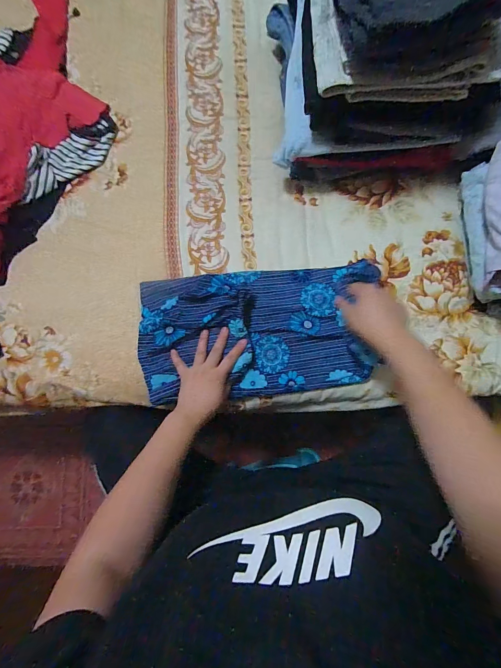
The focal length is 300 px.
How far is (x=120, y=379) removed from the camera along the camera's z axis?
1.799 ft

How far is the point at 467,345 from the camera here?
504 millimetres

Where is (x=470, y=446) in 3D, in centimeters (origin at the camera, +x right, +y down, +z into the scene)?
(22.4, 11.5, 31.0)

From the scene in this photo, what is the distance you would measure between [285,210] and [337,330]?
0.822ft

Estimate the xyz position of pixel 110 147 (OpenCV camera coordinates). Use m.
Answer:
(-0.289, -0.386, 0.629)

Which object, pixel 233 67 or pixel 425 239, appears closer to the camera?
pixel 425 239

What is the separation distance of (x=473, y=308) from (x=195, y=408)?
49.2 centimetres

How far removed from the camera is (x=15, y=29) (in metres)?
0.65

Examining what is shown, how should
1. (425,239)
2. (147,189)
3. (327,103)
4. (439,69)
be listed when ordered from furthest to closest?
(147,189) > (425,239) > (327,103) > (439,69)

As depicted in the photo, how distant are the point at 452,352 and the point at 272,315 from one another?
0.30 meters

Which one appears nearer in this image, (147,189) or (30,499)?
(147,189)

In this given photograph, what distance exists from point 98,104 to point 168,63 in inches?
6.62

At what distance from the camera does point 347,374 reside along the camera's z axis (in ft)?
1.67

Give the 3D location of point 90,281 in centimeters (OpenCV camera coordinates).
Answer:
(-29.8, -9.7, 56.8)

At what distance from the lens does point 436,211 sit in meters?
0.54

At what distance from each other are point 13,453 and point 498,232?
1383 mm

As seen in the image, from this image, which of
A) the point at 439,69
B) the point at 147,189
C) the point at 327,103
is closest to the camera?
the point at 439,69

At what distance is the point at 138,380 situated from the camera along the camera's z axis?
1.803 ft

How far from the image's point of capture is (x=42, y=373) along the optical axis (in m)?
0.56

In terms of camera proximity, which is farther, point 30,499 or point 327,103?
point 30,499

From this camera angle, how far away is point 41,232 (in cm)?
60.3

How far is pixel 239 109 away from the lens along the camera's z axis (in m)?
0.60

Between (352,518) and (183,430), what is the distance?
275 millimetres
